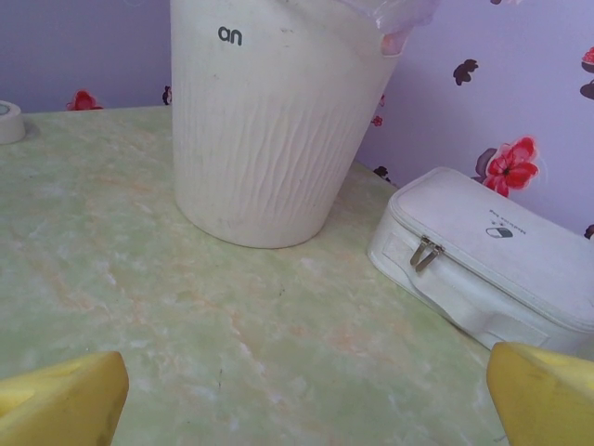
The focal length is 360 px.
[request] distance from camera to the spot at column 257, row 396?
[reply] roughly 0.302 metres
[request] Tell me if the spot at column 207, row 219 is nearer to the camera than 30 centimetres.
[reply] no
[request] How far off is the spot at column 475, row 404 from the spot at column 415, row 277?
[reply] roughly 0.140 metres
